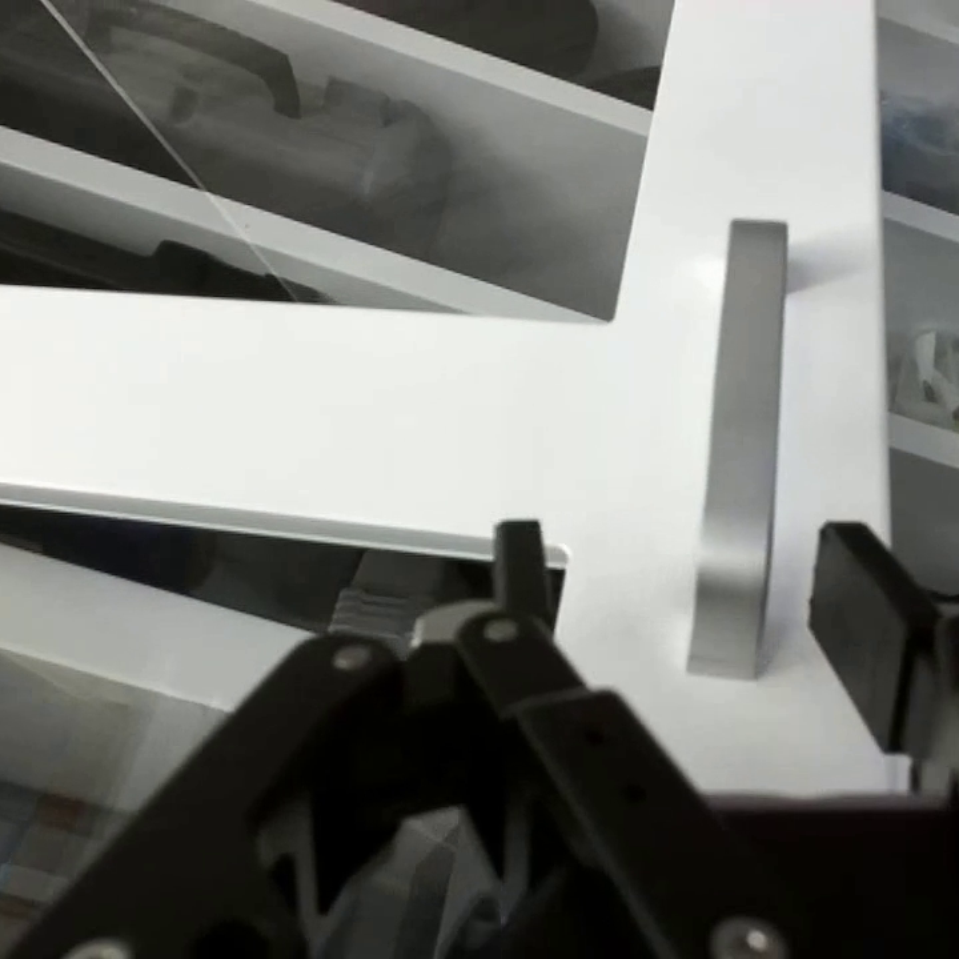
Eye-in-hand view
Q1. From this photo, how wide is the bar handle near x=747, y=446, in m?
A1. 0.012 metres.

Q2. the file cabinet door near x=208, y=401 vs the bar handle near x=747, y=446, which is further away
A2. The file cabinet door.

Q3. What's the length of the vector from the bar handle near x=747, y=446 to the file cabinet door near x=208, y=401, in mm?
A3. 125 millimetres.

